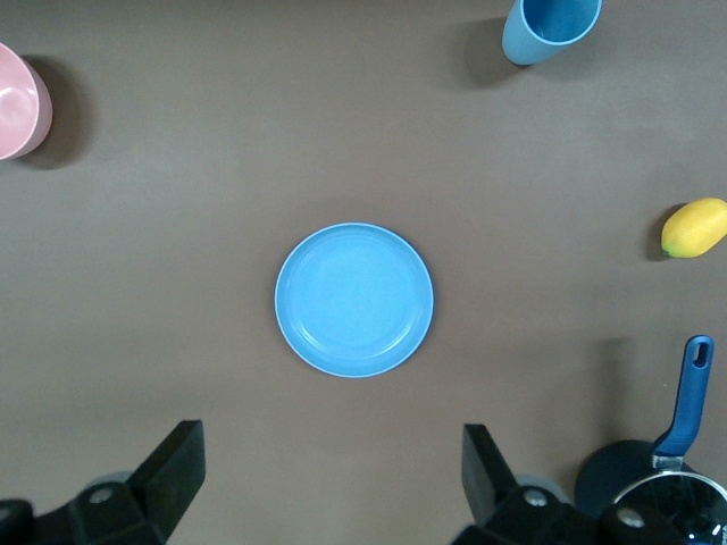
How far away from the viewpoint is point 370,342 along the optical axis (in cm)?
57.0

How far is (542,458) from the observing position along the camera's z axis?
0.604 metres

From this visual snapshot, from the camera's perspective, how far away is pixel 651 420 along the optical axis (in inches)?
23.44

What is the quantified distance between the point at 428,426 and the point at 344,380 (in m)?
0.131

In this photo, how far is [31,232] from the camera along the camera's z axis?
560 millimetres

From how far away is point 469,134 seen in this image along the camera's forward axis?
54.0 cm

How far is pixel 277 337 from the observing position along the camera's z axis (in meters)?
0.580

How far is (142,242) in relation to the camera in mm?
562

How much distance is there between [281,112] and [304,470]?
0.476 metres

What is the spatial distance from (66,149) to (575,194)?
64.1cm

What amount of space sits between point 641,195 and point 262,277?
49.2 cm

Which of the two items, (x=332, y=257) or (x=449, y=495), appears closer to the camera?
(x=332, y=257)

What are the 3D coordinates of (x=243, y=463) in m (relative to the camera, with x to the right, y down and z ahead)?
(-0.170, 0.263, 0.606)

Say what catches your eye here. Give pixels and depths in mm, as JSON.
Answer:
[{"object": "blue plate", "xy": [353, 300], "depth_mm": 563}]

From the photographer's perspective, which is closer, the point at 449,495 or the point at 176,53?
the point at 176,53

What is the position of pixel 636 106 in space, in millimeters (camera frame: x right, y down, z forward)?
(332, -207, 534)

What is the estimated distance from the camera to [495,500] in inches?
4.45

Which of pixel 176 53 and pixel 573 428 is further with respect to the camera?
pixel 573 428
